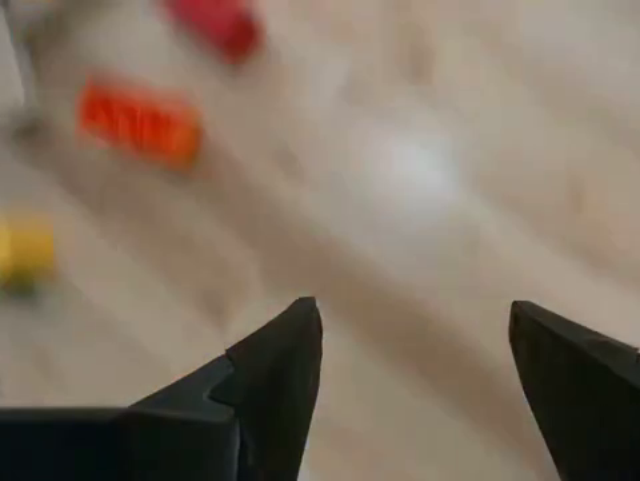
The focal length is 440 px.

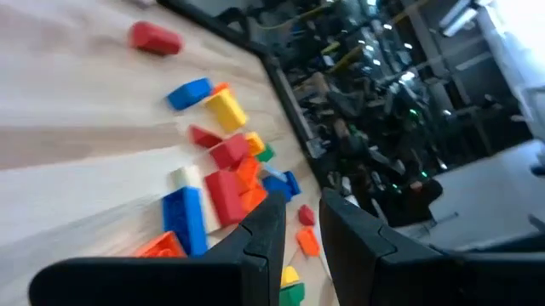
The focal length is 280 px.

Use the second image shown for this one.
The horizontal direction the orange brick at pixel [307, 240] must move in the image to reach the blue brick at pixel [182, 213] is left.
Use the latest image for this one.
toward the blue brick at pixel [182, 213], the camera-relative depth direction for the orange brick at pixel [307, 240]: closer
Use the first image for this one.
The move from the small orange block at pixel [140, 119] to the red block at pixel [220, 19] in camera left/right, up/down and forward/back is 5.1 cm right, 5.2 cm up and 1.1 cm back.
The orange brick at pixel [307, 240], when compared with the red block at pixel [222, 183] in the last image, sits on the right.
